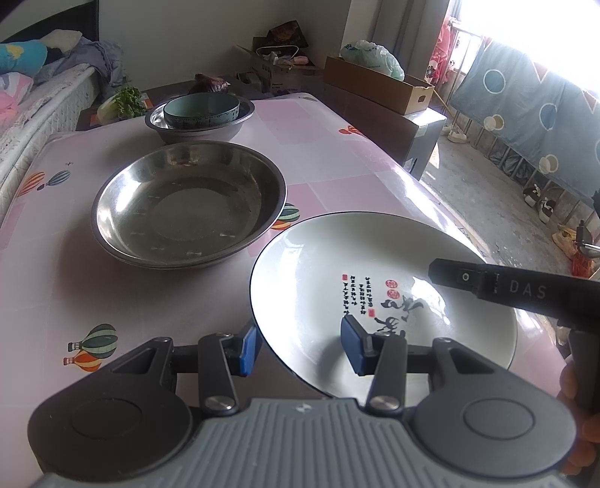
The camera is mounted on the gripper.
Input: How far away does the surface at (420, 181) sit from the point where this was shot in inches?
Output: around 54.8 inches
Input: Between the surface at (490, 348) and the surface at (384, 22), how far is it in inches?
Output: around 67.2 inches
Input: How far from the surface at (331, 249) is the surface at (479, 157) in inches?
Output: around 92.4 inches
Input: Of the two, the surface at (479, 157) and the surface at (165, 260), which one is farther back?
Output: the surface at (479, 157)
Input: Nearer to camera: the surface at (384, 22), or the surface at (331, 249)?
Output: the surface at (331, 249)
